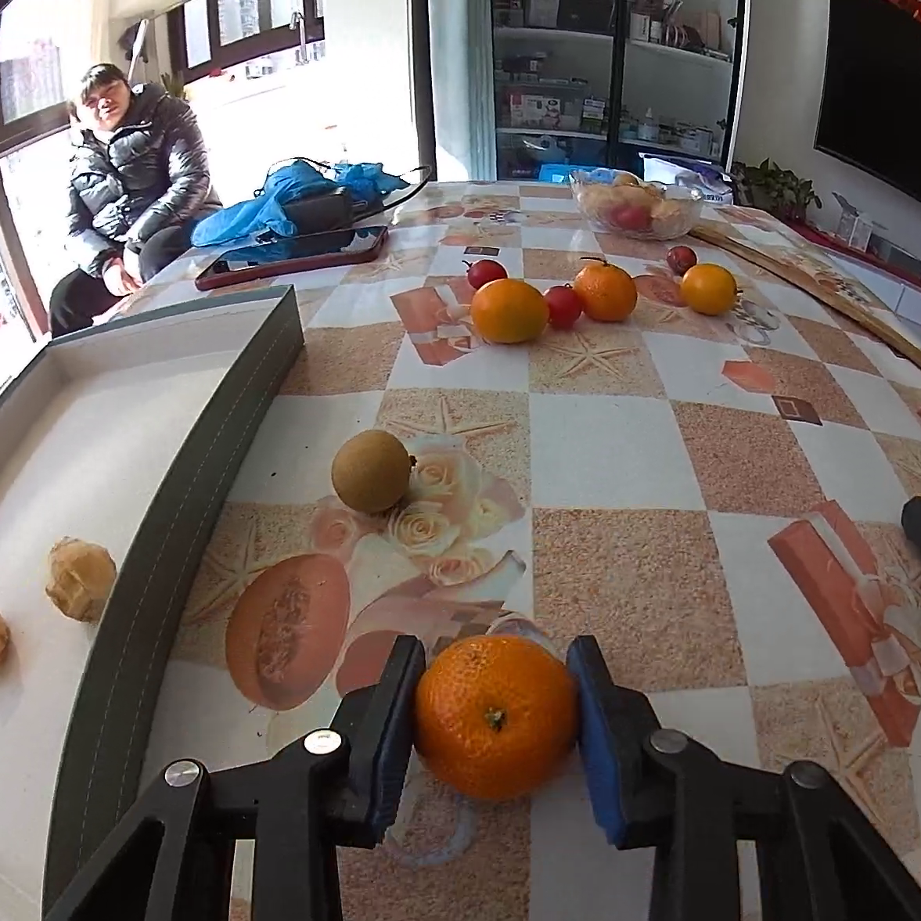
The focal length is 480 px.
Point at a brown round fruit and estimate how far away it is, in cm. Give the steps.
Pixel: (373, 471)
Endpoints: (342, 501), (403, 445)
Span in pixels = √((403 - 342)² + (501 - 445)²) = 83 px
Actual span ≈ 2.7 cm
Depth = focal length × actual span / span in pixels = 480 × 2.7 / 83 = 15.6 cm
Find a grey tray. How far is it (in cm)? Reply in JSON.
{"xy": [224, 436], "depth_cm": 15.7}
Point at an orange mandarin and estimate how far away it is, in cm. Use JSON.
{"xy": [496, 717], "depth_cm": 8.8}
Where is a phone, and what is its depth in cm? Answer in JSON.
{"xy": [291, 260], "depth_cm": 30.7}
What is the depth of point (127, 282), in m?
0.89
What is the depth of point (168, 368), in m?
0.22
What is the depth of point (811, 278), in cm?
34.2
